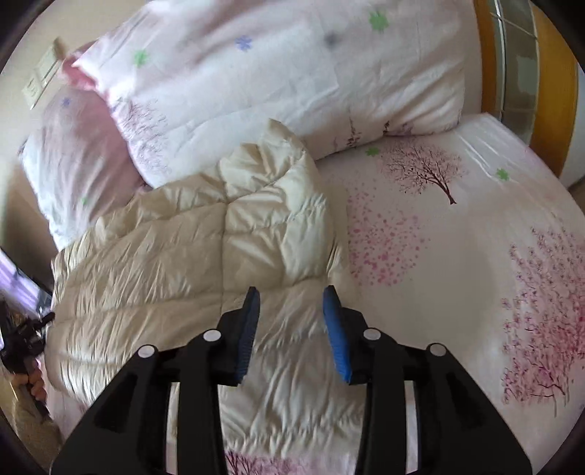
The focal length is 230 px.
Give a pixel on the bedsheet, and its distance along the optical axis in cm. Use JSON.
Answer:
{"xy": [457, 256], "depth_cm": 14.8}

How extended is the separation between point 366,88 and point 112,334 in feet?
1.031

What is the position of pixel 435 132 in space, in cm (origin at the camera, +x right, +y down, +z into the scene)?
(20.2, -14.9, 23.7)

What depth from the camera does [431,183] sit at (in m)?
0.202

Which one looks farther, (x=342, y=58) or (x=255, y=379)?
(x=342, y=58)

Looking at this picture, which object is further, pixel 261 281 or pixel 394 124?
pixel 394 124

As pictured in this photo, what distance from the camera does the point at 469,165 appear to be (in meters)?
0.199

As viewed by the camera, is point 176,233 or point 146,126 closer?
point 176,233

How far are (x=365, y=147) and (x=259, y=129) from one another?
0.141m

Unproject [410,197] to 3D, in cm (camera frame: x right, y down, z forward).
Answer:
(12.1, -4.2, 20.0)

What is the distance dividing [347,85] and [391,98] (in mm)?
55

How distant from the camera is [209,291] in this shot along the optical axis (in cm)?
15.8

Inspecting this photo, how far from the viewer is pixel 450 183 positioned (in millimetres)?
194

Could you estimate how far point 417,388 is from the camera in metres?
0.060

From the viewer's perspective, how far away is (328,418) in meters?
0.092

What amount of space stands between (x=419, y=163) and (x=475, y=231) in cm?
11.1

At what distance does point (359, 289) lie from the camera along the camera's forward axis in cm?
16.1

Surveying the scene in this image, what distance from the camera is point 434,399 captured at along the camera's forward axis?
1.81 inches

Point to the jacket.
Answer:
[205,256]
